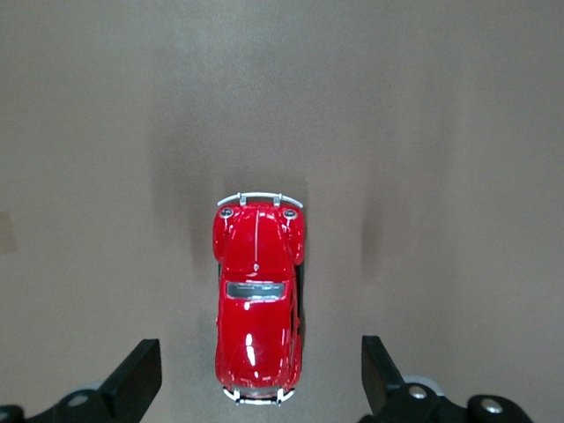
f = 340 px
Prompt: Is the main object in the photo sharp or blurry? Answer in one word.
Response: Sharp

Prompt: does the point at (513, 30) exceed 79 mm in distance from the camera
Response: Yes

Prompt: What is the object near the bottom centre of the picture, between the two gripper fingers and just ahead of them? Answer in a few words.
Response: A red toy car

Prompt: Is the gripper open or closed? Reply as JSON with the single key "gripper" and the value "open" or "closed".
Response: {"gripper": "open"}

